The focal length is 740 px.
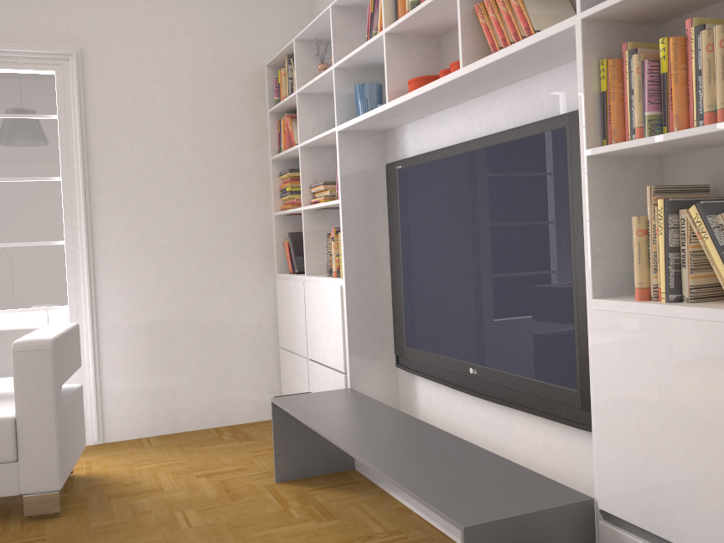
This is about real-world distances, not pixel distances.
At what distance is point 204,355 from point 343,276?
5.06ft

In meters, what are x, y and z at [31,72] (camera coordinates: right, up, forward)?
(-2.07, 1.24, 4.65)

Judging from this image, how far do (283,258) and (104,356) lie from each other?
1.34 metres

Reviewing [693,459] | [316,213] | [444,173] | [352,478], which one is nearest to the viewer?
[693,459]

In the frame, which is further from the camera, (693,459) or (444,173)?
(444,173)

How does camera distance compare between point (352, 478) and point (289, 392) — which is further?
point (289, 392)

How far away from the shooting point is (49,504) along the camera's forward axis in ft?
11.4

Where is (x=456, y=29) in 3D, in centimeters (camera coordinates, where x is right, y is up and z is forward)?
(42, 107, 328)

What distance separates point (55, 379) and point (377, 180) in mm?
1884

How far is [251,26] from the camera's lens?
5122mm

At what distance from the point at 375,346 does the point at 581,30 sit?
2304 mm

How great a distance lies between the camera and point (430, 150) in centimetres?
358

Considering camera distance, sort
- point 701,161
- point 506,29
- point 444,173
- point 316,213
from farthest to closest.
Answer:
point 316,213 > point 444,173 > point 506,29 > point 701,161

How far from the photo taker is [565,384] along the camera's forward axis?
2.58 metres

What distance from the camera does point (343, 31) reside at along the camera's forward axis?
155 inches

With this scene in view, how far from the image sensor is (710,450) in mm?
1733

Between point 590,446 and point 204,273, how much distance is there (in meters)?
3.12

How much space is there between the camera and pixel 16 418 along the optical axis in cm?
343

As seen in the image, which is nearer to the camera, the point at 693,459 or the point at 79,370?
the point at 693,459

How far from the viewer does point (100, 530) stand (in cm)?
330

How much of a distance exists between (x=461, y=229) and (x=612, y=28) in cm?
122

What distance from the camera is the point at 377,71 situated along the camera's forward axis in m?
4.03

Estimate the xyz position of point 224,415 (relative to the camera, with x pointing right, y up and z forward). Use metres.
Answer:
(-0.94, -0.98, 5.11)
